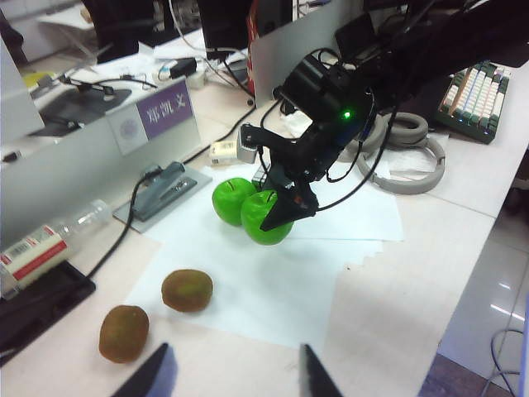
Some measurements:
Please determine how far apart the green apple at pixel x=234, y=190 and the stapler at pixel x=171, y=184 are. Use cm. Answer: 15
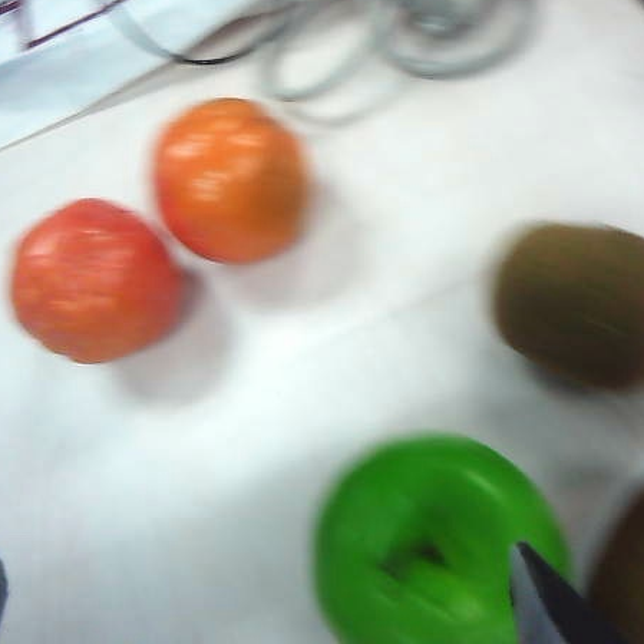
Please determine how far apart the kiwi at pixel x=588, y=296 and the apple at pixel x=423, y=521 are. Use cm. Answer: 10
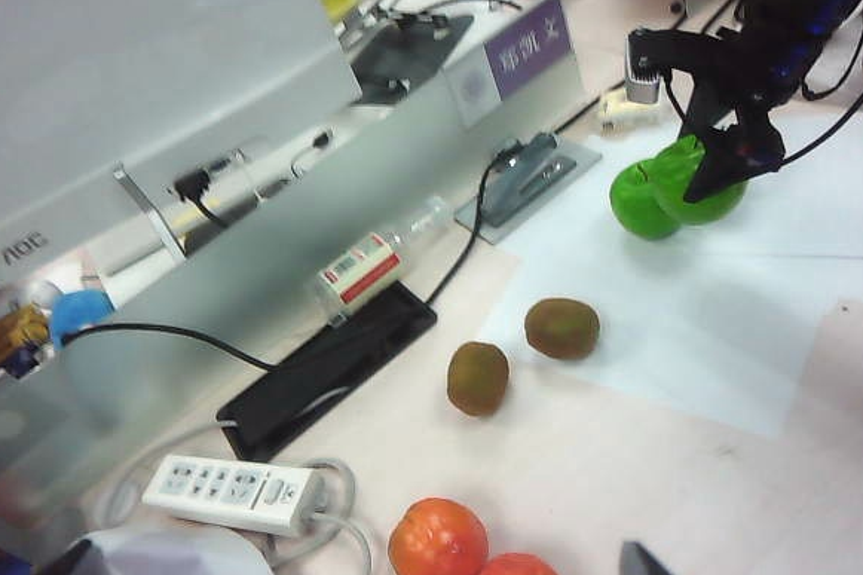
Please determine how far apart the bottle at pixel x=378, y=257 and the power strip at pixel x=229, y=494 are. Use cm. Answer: 30
